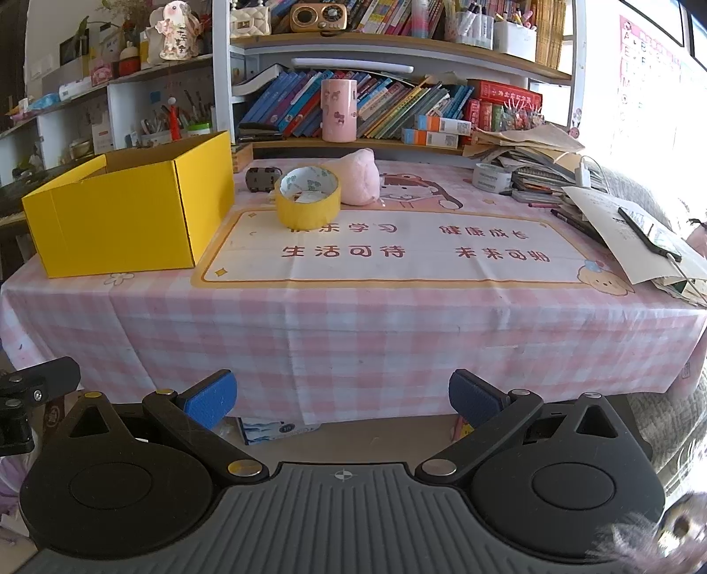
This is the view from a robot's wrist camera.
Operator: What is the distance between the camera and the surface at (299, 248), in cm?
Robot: 35.9 cm
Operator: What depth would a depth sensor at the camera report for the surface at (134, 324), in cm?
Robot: 30.3 cm
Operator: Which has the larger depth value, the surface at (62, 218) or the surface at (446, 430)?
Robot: The surface at (446, 430)
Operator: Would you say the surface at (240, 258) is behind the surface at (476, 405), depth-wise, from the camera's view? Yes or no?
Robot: Yes
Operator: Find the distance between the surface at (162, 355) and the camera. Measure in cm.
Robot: 32.7 cm
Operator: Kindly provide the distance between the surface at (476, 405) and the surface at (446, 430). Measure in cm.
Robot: 98.7 cm
